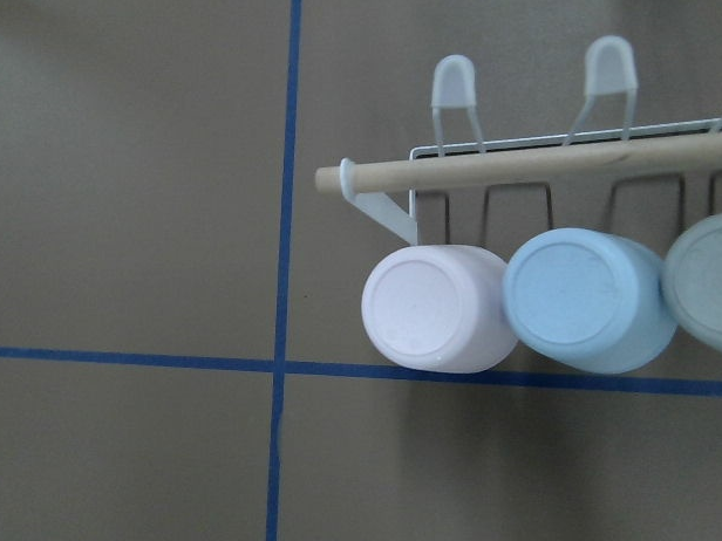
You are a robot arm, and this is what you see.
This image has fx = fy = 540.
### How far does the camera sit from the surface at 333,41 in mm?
453 mm.

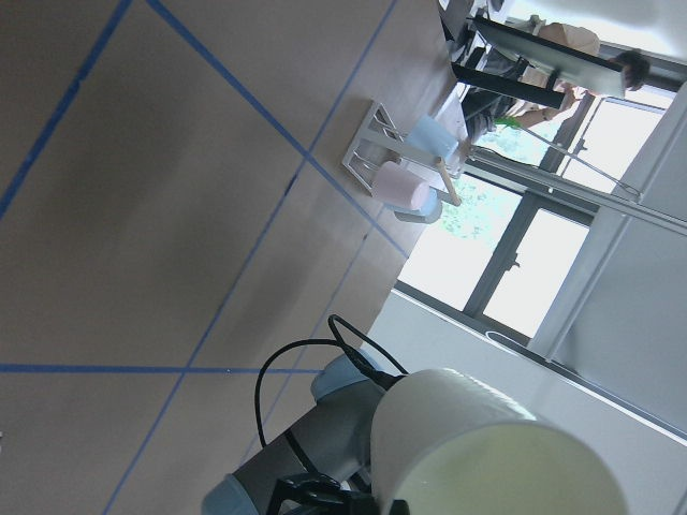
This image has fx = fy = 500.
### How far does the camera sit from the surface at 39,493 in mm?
631 mm.

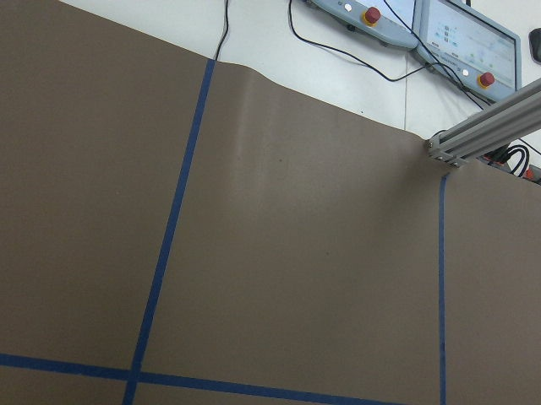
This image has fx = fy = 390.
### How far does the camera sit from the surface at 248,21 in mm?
706 mm.

